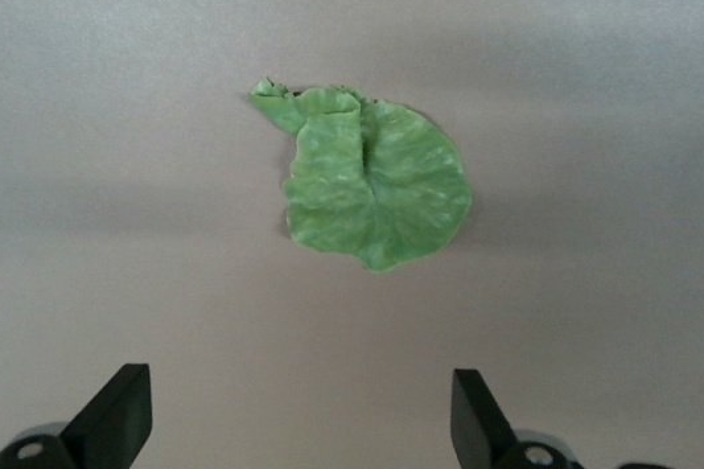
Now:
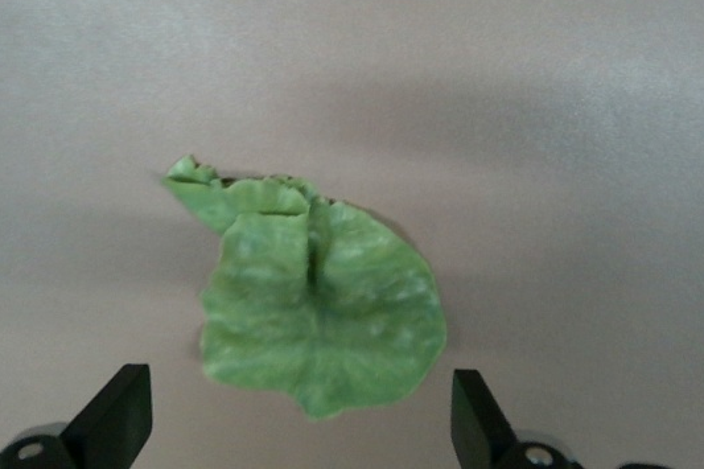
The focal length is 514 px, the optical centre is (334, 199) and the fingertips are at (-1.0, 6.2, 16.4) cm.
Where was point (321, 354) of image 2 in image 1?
[378, 218]
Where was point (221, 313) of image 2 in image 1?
[299, 197]
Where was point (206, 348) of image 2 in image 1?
[291, 222]
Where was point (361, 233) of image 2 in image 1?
[400, 121]
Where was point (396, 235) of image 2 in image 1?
[427, 120]
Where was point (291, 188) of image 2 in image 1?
[345, 93]
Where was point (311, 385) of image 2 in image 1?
[372, 244]
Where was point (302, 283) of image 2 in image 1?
[360, 164]
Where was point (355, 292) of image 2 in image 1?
[400, 167]
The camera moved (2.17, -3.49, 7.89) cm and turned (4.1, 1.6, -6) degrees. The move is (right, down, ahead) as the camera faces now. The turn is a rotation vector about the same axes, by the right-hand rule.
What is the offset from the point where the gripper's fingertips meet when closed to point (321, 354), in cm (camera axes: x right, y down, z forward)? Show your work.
Match in image 1: (378, 218)
Lens distortion: small
With the camera's turn undone = (378, 218) rotated by (-4.1, -1.6, 6) degrees = (360, 259)
Disparity in y = 259 - 354 = -95 px
Pixels from centre = 259 - 199 = 60 px
Depth = (focal length * move down - pixels from centre * move ahead) / disparity = (514 * (-3.49) - 60 * 7.89) / (-95) = (-1793.86 - 473.4) / (-95) = -2267.26 / (-95) = 23.9 cm
Right of the camera = (x - centre x) * depth / focal length = (321 - 334) * 23.9 / 514 = -0.6 cm
Down from the camera = (y - centre y) * depth / focal length = (354 - 199) * 23.9 / 514 = 7.2 cm
Offset = (right, down, depth) - fingertips = (-0.6, 7.2, 23.9) - (-1.0, 6.2, 16.4) = (0.4, 1.0, 7.5) cm
Between the fingers? no
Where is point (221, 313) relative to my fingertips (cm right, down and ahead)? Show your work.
Match in image 1: (299, 197)
Lens distortion: small
With the camera's turn undone = (299, 197) rotated by (-4.1, -1.6, 6) degrees = (283, 229)
Disparity in y = 229 - 313 = -84 px
Pixels from centre = 229 - 199 = 30 px
Depth = (focal length * move down - pixels from centre * move ahead) / disparity = (514 * (-3.49) - 30 * 7.89) / (-84) = (-1793.86 - 236.7) / (-84) = -2030.56 / (-84) = 24.2 cm
Right of the camera = (x - centre x) * depth / focal length = (221 - 334) * 24.2 / 514 = -5.3 cm
Down from the camera = (y - centre y) * depth / focal length = (313 - 199) * 24.2 / 514 = 5.4 cm
Offset = (right, down, depth) - fingertips = (-5.3, 5.4, 24.2) - (-1.0, 6.2, 16.4) = (-4.3, -0.8, 7.8) cm
Between the fingers? no
